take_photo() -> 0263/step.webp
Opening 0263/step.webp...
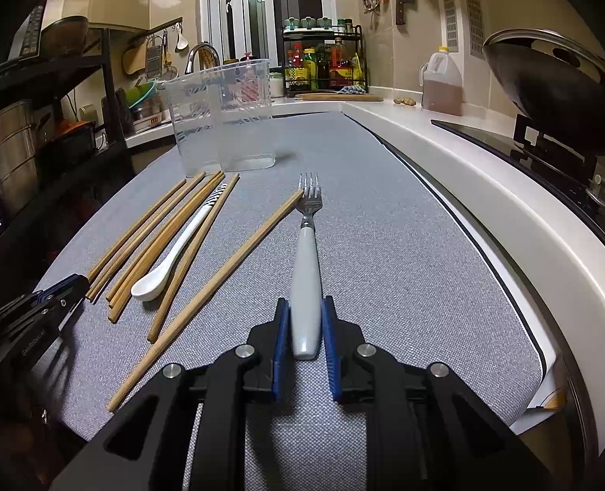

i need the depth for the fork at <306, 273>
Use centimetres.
The camera sees the fork at <306, 273> at a depth of 14.3 centimetres.
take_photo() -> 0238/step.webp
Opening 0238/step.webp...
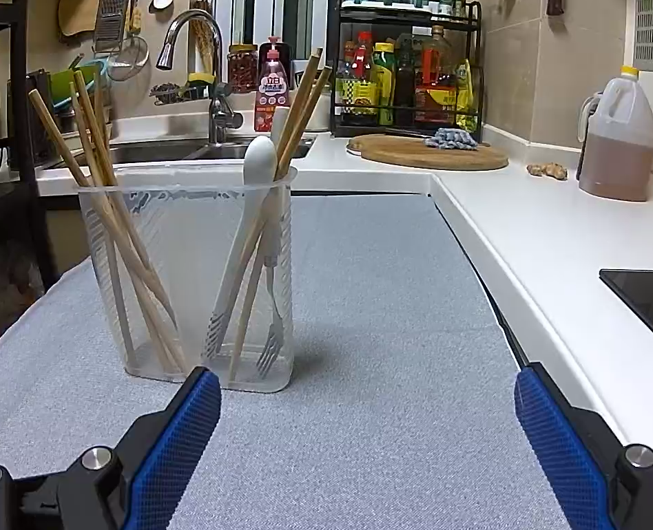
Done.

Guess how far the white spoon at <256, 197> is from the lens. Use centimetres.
The camera is separated from the white spoon at <256, 197> by 24.5 centimetres.
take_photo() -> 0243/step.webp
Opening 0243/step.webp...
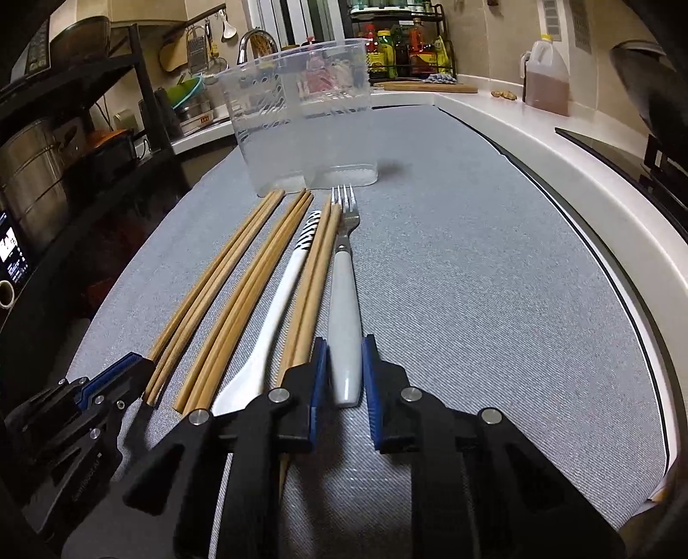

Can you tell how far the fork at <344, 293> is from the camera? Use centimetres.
The scene depth at the fork at <344, 293> is 15.2 centimetres.
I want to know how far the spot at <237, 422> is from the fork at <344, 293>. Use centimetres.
The actual distance between the spot at <237, 422> and the fork at <344, 293> is close to 9.7 centimetres.
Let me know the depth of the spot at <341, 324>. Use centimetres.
From the lens, the spot at <341, 324> is about 13.6 centimetres away.
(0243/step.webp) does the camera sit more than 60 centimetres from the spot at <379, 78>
Yes
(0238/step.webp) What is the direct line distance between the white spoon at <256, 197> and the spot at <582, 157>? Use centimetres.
The actual distance between the white spoon at <256, 197> and the spot at <582, 157> is close to 72.9 centimetres.
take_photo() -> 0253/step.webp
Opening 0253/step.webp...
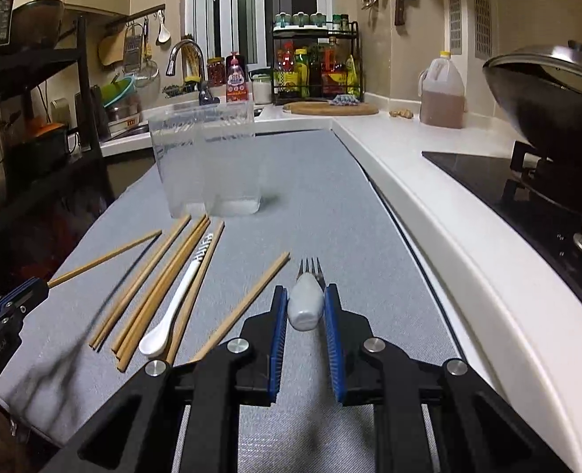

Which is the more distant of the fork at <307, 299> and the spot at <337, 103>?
Seen from the camera, of the fork at <307, 299> and the spot at <337, 103> the further one is the spot at <337, 103>.
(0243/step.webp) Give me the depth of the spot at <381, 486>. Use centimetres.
Seen from the camera, the spot at <381, 486> lies at a depth of 8.2 centimetres.
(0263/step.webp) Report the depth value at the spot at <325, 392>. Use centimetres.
The image puts the spot at <325, 392> at a depth of 9.4 centimetres.
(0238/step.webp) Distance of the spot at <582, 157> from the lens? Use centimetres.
Looking through the camera, the spot at <582, 157> is about 70.2 centimetres away.
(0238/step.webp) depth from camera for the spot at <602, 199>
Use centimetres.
In camera coordinates, the spot at <602, 199> has a depth of 62.3 centimetres.
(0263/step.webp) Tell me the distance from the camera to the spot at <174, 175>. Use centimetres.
Along the camera's viewing axis, the spot at <174, 175> is 34.8 centimetres out.
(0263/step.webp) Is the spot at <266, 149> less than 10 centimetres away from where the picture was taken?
No
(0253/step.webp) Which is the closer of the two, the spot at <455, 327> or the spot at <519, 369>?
Looking at the spot at <455, 327> and the spot at <519, 369>, what sits nearer the lens is the spot at <519, 369>.
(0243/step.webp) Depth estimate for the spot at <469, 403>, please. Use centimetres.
The scene depth at the spot at <469, 403> is 10.1 centimetres.
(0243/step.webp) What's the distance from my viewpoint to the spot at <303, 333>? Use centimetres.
The estimated depth of the spot at <303, 333> from the camera is 13.9 centimetres.
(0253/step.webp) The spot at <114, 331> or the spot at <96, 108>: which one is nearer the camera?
Of the spot at <114, 331> and the spot at <96, 108>, the one in front from the camera's view is the spot at <114, 331>.
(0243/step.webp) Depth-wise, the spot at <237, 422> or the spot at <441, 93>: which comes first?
For the spot at <237, 422> versus the spot at <441, 93>, closer to the camera is the spot at <237, 422>.
